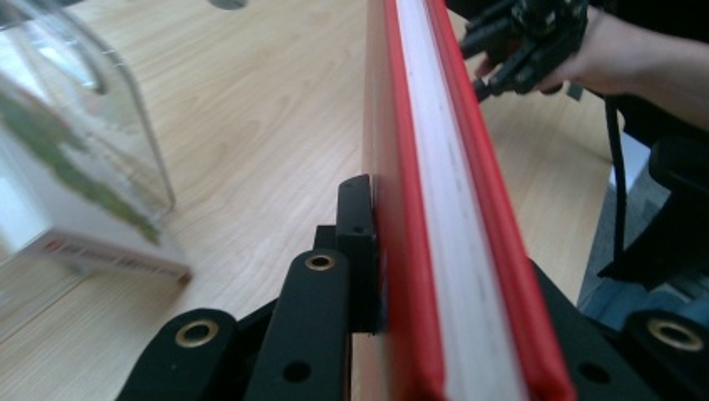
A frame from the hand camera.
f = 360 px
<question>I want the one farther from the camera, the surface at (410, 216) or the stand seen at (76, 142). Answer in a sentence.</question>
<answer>For the surface at (410, 216) versus the stand seen at (76, 142), the deeper object is the stand seen at (76, 142).</answer>
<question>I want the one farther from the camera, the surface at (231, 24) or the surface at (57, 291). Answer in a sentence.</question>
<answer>For the surface at (231, 24) versus the surface at (57, 291), the deeper object is the surface at (231, 24).</answer>
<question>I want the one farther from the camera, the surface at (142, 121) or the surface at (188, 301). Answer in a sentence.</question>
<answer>For the surface at (142, 121) versus the surface at (188, 301), the deeper object is the surface at (188, 301).</answer>
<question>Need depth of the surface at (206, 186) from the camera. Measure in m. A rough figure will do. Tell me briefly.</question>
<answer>The surface at (206, 186) is at a depth of 0.31m.</answer>
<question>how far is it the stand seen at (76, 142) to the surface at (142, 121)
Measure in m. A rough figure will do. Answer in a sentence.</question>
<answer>The 3D distance between the stand seen at (76, 142) and the surface at (142, 121) comes to 0.06m.</answer>
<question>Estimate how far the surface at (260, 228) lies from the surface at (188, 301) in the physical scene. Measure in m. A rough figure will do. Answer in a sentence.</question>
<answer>From the surface at (188, 301) to the surface at (260, 228) it is 0.08m.</answer>
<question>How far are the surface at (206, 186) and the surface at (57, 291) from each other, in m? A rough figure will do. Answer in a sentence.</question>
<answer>As the crow flies, the surface at (206, 186) to the surface at (57, 291) is 0.13m.</answer>
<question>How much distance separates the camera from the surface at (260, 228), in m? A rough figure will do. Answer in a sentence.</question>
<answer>The camera sees the surface at (260, 228) at a depth of 0.30m.</answer>
